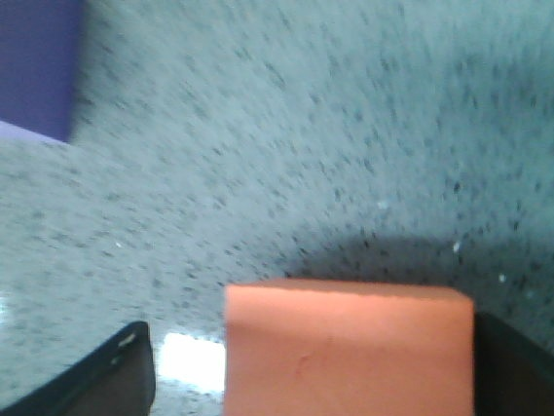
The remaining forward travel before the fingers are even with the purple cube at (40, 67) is 8cm.
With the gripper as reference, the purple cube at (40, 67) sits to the left.
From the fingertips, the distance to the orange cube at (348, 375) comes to 1cm.
